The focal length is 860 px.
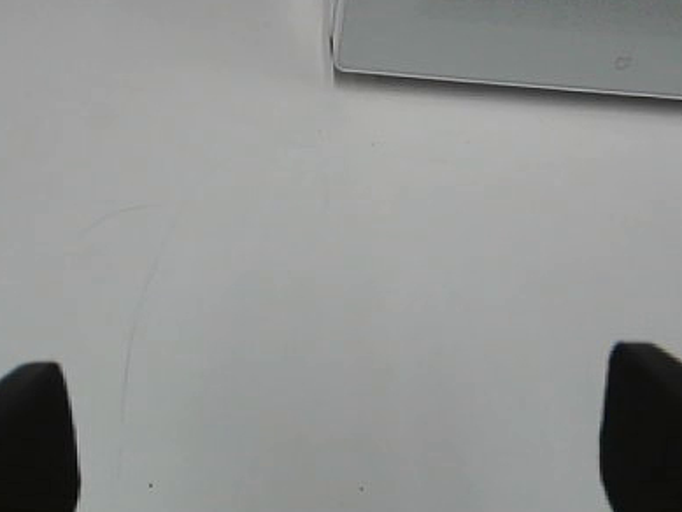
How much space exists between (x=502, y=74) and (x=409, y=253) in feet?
0.461

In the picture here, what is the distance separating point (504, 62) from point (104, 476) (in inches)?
12.75

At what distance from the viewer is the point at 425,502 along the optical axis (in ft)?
1.251

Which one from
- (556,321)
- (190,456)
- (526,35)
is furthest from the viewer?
(526,35)

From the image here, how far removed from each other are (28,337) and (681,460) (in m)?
0.360

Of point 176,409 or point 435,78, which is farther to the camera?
point 435,78

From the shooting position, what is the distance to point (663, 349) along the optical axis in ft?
1.455

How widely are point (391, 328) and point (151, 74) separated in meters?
0.226

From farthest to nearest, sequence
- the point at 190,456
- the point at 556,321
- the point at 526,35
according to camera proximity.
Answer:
1. the point at 526,35
2. the point at 556,321
3. the point at 190,456

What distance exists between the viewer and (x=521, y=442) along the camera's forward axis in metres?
0.404

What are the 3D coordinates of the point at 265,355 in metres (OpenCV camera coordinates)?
(-0.036, 0.047, 0.417)

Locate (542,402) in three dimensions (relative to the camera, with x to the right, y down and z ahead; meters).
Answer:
(0.096, 0.070, 0.418)

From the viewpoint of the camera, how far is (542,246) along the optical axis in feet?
1.565

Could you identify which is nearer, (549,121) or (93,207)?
(93,207)

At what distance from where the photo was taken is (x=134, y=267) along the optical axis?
44.0cm

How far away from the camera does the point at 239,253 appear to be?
17.83 inches

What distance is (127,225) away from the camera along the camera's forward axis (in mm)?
456

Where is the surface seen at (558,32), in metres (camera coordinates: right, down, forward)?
(0.127, -0.130, 0.501)

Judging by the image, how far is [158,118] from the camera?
507mm

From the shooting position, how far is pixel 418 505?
38.0 cm

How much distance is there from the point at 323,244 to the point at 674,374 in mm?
358

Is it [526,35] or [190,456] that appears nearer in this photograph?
[190,456]

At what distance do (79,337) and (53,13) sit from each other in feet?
0.819
